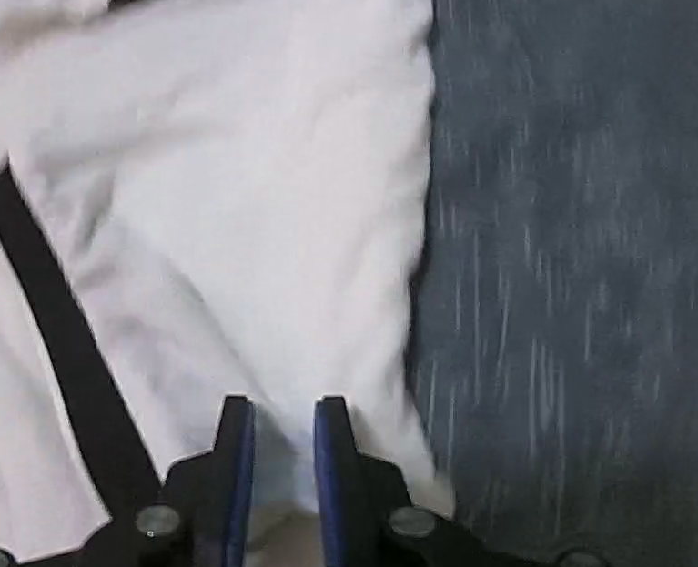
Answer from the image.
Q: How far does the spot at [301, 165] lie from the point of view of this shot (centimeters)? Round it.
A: 17
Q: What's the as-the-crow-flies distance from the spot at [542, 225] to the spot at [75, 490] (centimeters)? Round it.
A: 15
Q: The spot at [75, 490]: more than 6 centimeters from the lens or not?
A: yes
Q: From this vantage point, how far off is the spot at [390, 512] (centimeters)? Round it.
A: 8
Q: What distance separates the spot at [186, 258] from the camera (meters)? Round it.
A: 0.15
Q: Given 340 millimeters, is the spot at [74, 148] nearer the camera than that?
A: yes
